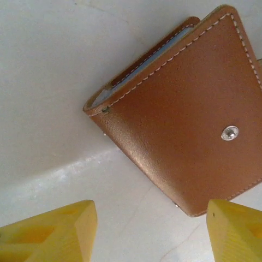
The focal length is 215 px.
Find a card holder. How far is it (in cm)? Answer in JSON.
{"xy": [202, 126], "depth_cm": 10.5}
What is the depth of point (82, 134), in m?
0.113
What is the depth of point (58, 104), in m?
0.103
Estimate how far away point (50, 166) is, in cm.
11.1
